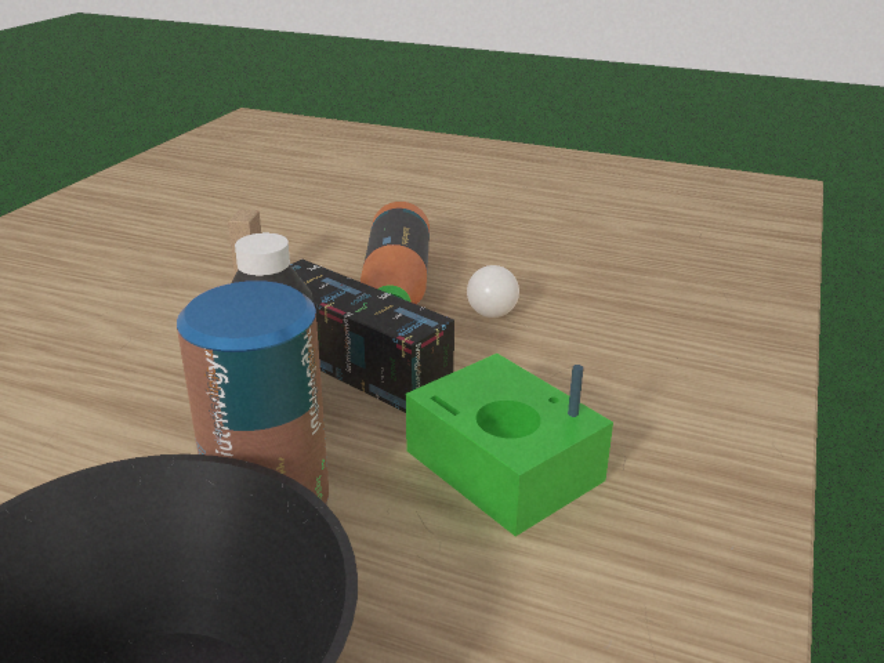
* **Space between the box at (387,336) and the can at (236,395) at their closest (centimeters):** 8
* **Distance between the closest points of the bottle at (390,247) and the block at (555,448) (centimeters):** 10
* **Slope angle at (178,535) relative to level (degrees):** 61
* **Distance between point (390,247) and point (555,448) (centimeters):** 25
